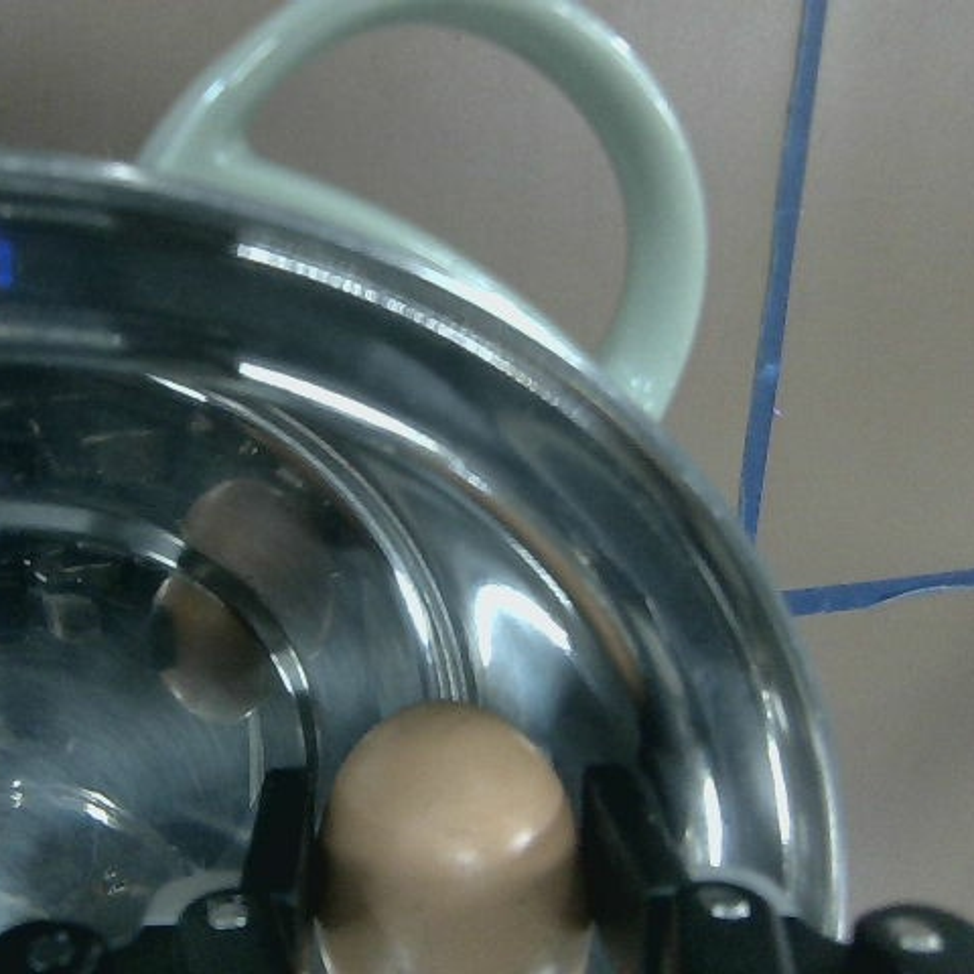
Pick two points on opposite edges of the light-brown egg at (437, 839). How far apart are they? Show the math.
True size ≈ 3.8 cm
Edges: (321, 839), (575, 839)
Size in the image = 575 − 321 = 254 px
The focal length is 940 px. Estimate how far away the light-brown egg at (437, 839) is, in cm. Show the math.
Distance from the camera = focal length × true size ÷ size in the image = 940 × 3.8 ÷ 254 = 14.1 cm
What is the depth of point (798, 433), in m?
0.295
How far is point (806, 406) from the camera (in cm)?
29.4
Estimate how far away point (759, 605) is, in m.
0.127
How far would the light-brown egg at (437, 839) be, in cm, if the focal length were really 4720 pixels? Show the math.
Distance from the camera = focal length × true size ÷ size in the image = 4720 × 3.8 ÷ 254 = 70.6 cm
